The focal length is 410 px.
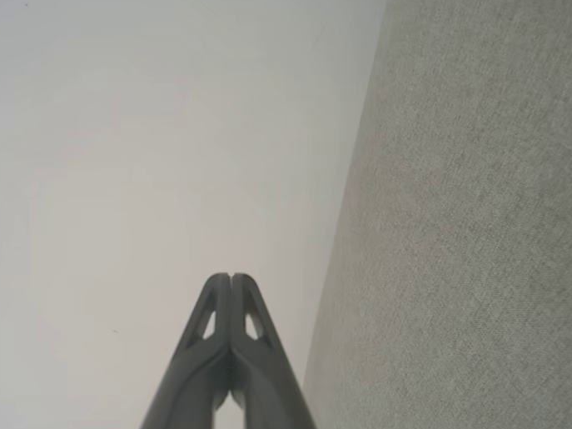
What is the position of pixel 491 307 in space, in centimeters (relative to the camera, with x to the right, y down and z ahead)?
(9.0, 4.2, 19.8)

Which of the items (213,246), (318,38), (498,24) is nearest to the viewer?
(498,24)

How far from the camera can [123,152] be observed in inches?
20.99

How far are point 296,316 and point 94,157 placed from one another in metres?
0.43

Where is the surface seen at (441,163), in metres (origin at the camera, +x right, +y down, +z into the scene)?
(0.083, -0.027, 0.238)

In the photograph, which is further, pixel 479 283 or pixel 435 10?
pixel 435 10

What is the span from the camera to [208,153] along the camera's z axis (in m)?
0.56

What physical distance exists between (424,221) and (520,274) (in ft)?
0.25

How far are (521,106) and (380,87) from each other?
0.17m

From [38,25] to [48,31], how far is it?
12 mm

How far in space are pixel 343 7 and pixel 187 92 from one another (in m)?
0.21

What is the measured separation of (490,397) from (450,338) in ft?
0.11

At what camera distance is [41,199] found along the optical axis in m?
0.53

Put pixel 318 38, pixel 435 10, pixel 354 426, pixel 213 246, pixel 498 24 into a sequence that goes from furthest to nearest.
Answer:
pixel 213 246 → pixel 318 38 → pixel 354 426 → pixel 435 10 → pixel 498 24

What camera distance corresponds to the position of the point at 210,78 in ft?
1.70

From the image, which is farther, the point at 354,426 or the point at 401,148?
the point at 354,426

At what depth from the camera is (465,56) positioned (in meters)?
0.22

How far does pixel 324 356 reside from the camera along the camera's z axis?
1.556 ft

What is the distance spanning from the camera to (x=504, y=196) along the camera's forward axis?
19.0 cm

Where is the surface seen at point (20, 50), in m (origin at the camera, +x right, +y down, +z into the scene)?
(-0.312, -0.195, 0.445)

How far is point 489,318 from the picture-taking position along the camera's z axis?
200mm

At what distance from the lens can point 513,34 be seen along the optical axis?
0.19 meters

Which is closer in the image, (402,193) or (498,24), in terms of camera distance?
(498,24)
